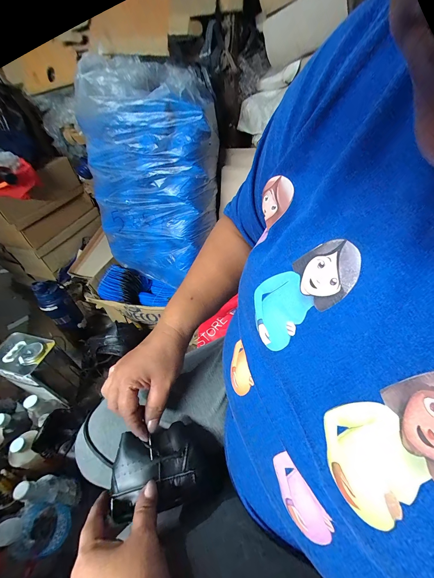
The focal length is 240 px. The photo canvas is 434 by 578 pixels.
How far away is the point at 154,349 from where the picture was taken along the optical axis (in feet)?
0.936

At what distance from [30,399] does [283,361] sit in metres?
0.704

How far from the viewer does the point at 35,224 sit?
85.0 cm

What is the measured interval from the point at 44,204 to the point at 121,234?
36.4cm

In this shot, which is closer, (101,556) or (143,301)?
(101,556)

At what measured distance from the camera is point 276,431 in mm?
189

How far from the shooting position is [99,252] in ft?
3.247

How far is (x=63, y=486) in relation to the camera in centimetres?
56.8

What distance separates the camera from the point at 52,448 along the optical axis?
1.728 feet

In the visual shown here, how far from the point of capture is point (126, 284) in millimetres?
777

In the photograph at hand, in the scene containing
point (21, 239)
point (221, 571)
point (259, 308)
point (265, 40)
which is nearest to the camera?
point (259, 308)

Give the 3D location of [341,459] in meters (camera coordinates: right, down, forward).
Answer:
(0.068, 0.093, 0.133)

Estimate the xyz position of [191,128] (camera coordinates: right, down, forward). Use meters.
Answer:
(-0.055, -0.345, 0.525)

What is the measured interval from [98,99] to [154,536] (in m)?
0.727

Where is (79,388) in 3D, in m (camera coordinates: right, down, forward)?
(-0.447, 0.325, 0.794)

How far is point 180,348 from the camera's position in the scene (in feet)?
0.978

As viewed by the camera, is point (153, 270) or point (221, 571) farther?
point (153, 270)

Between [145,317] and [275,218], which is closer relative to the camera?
[275,218]

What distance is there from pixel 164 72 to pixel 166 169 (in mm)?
207

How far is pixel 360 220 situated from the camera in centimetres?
15.2

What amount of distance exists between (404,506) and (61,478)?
0.755m

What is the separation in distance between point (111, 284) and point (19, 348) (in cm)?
29.4

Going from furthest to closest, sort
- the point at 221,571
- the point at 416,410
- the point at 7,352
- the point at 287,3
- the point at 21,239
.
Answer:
1. the point at 21,239
2. the point at 7,352
3. the point at 287,3
4. the point at 221,571
5. the point at 416,410
